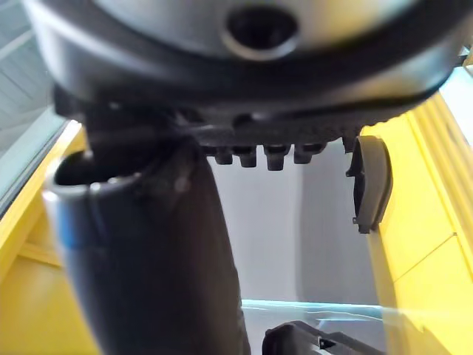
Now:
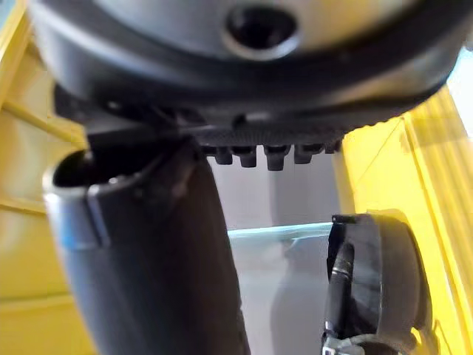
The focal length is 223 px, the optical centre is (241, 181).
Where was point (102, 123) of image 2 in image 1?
moved
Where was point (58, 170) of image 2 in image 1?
on the gripper
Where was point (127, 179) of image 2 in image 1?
on the gripper
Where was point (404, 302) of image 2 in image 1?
out of view
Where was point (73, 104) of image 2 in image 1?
on the gripper
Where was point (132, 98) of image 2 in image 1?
on the gripper
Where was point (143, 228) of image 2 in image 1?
on the gripper
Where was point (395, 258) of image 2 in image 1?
out of view
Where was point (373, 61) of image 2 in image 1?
on the gripper
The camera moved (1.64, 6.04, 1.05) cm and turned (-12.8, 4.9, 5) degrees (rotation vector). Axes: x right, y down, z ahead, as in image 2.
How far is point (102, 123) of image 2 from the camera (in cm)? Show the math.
In image 1: it moved, so can't triangulate
Depth by eye ≈ 5.8 cm
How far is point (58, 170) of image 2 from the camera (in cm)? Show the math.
In image 1: it moves with the camera, so can't triangulate
Depth by eye ≈ 5.4 cm
